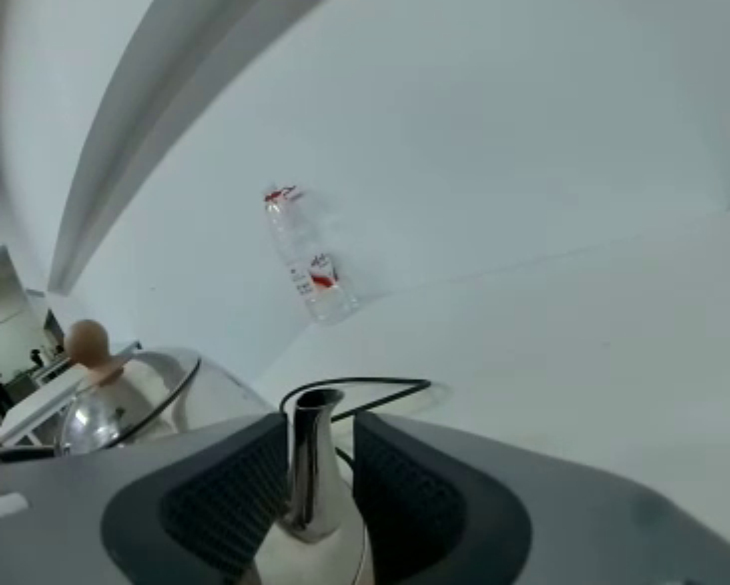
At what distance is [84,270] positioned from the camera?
4.828ft

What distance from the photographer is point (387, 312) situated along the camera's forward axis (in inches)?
21.84

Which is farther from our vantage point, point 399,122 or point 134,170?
point 134,170

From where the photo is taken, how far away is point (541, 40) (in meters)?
0.31

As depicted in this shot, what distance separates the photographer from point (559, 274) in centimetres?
42.2

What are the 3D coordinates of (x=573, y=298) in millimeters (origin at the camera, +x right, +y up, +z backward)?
(275, -11, -366)

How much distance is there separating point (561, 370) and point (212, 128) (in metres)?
0.77

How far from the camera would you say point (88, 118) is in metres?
0.52

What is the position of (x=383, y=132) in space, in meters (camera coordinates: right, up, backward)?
(0.036, 0.263, -0.461)

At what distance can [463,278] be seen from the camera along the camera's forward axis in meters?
0.54

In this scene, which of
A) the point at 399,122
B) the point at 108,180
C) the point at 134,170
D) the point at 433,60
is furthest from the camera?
the point at 108,180

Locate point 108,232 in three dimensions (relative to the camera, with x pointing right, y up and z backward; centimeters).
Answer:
(-114.9, 25.9, -105.0)

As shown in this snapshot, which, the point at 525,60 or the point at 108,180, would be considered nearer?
the point at 525,60

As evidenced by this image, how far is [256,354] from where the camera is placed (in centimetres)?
93.6

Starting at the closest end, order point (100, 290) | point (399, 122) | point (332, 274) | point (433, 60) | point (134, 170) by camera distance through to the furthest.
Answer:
1. point (433, 60)
2. point (399, 122)
3. point (332, 274)
4. point (134, 170)
5. point (100, 290)

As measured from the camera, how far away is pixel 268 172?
583 mm

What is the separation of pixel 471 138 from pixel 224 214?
0.59m

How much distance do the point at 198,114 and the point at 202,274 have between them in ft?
1.57

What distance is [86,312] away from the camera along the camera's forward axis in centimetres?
192.6

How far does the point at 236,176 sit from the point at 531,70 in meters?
0.60

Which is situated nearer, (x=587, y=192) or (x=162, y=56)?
(x=587, y=192)

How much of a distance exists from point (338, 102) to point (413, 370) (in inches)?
17.50

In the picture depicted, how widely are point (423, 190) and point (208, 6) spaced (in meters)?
0.57
